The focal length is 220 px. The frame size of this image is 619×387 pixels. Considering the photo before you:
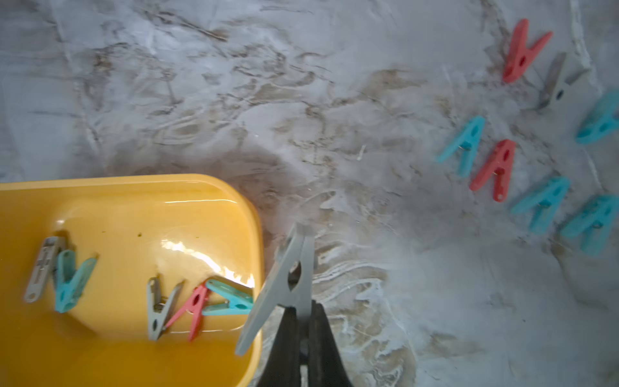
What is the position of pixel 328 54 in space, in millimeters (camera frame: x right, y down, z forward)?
(24, -134, 226)

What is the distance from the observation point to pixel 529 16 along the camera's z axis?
0.721 ft

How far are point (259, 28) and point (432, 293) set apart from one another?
1.019 feet

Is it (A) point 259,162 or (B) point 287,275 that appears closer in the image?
(B) point 287,275

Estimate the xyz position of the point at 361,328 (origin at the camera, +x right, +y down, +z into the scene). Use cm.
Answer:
(5.7, 12.9, 22.1)

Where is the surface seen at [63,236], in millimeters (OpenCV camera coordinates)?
(-253, 43, 226)

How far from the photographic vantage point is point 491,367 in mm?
217

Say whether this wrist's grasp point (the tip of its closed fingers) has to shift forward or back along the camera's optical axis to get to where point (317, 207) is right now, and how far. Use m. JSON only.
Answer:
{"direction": "forward", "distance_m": 0.129}

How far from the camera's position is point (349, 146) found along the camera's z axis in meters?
0.224

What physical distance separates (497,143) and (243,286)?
11.45 inches

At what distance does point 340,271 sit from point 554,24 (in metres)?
0.318

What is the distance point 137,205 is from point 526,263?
0.400 meters

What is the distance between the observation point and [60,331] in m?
0.219

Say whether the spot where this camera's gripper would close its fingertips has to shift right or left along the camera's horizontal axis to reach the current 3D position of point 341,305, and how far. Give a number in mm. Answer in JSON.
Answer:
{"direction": "right", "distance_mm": 36}

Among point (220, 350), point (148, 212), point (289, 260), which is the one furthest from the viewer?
point (148, 212)

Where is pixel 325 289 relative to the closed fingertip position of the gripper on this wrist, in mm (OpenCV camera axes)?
(20, 42, 127)

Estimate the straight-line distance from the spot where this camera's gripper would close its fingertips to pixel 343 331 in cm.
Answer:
15.5

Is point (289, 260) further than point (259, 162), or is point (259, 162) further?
point (259, 162)

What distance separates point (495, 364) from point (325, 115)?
28.9cm

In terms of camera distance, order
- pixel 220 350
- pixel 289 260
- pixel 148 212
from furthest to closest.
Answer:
1. pixel 148 212
2. pixel 220 350
3. pixel 289 260

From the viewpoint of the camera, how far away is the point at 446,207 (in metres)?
0.220

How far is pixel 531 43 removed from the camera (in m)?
0.219

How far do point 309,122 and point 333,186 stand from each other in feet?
0.219

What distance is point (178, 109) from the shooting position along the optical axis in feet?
0.754

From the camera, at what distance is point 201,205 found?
224mm

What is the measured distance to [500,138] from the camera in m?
0.220
